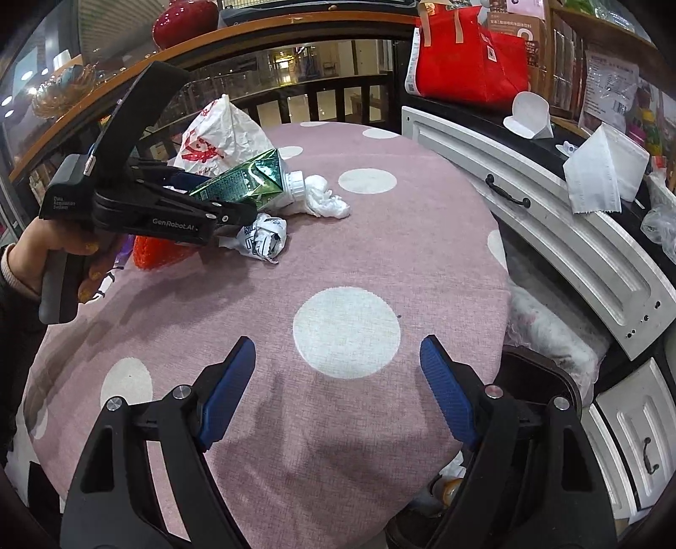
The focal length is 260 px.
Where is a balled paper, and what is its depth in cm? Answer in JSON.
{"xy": [264, 239], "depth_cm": 20.5}
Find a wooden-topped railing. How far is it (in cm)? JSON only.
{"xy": [296, 97], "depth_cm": 99.2}
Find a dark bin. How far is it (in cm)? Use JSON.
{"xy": [537, 393], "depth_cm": 29.3}
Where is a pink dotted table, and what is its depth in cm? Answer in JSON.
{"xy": [380, 262], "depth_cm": 20.3}
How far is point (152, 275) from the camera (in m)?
0.22
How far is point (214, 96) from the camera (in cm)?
86.1
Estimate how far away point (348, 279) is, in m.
0.19
